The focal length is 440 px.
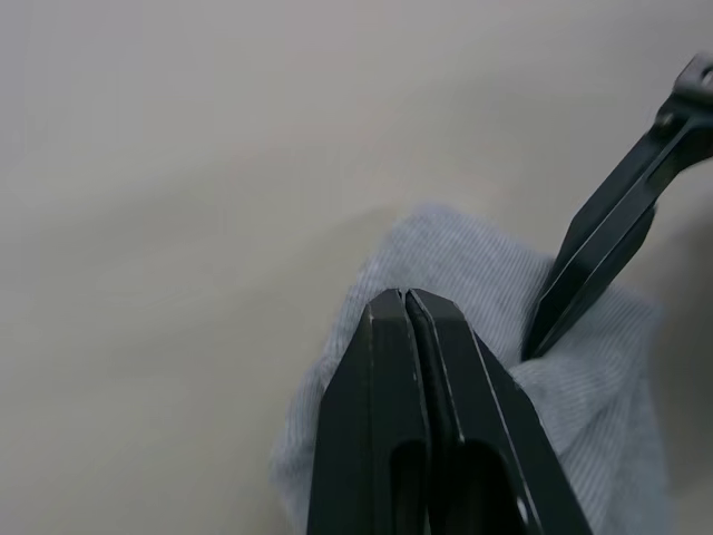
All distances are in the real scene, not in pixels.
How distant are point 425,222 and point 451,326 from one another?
0.050m

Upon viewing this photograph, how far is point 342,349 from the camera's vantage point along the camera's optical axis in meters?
0.093

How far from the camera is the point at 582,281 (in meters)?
0.114

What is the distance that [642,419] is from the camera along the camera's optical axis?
0.352 feet

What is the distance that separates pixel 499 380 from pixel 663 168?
0.311 ft

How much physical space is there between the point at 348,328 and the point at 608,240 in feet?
0.240

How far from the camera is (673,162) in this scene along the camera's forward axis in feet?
0.396

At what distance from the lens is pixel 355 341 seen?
2.85 inches

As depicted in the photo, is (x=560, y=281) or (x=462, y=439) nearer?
(x=462, y=439)

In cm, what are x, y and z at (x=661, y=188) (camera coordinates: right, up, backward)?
(8.5, 2.2, -12.0)

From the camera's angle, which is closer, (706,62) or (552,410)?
(552,410)

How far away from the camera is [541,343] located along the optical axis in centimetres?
10.9

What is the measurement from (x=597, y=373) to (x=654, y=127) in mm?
77

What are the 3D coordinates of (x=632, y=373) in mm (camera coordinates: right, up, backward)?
(68, -26, -107)

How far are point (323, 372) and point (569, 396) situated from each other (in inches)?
2.12

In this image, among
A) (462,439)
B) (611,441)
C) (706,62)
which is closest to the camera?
(462,439)

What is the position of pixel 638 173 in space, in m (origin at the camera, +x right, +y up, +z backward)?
(0.078, 0.026, -0.119)

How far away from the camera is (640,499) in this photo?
9.5 centimetres

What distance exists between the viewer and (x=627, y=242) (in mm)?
117

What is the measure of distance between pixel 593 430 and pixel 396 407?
6.0 cm

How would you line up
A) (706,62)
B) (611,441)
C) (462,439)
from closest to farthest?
1. (462,439)
2. (611,441)
3. (706,62)

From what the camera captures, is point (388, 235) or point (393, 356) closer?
point (393, 356)

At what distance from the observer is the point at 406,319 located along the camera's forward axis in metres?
0.076
